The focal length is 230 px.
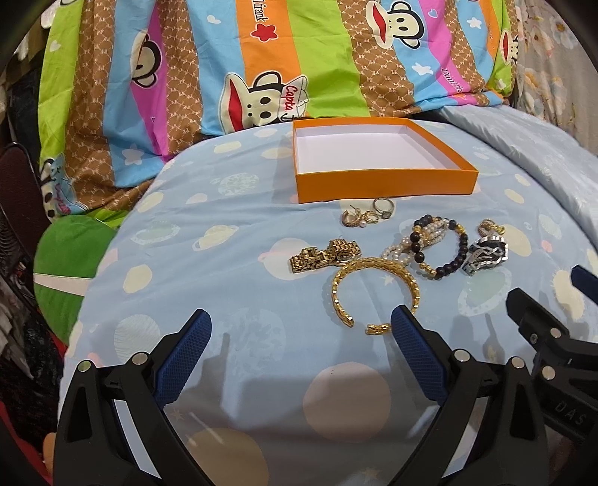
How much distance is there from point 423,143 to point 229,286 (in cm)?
33.9

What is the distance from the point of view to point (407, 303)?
0.447 feet

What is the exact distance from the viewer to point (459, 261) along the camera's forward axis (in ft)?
0.477

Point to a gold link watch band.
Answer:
[324,256]

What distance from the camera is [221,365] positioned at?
0.394 ft

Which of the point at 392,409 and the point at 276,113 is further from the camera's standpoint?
the point at 276,113

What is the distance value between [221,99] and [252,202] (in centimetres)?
36.9

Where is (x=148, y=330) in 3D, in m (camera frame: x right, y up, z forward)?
(-0.113, -0.066, 0.137)

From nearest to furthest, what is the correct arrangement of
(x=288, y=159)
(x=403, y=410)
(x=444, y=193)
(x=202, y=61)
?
(x=403, y=410) → (x=444, y=193) → (x=288, y=159) → (x=202, y=61)

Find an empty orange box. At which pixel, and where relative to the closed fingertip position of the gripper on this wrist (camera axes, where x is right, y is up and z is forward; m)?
(384, 183), offset (0.083, 0.092, 0.076)

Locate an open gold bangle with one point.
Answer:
(373, 289)

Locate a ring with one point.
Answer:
(366, 217)

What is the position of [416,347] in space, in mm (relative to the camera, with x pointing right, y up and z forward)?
(49, -44, 80)

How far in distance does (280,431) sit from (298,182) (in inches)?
7.64

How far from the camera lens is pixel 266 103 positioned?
17.72 inches

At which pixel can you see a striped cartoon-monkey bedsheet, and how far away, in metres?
(262,64), 0.410 metres

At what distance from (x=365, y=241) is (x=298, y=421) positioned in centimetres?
13.9

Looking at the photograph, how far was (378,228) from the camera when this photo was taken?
0.188 metres

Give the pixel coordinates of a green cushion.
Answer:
(71, 261)

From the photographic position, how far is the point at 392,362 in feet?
0.364

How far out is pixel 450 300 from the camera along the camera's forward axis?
130mm

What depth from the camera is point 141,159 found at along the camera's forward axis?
45.6 cm

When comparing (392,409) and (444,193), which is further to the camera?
(444,193)
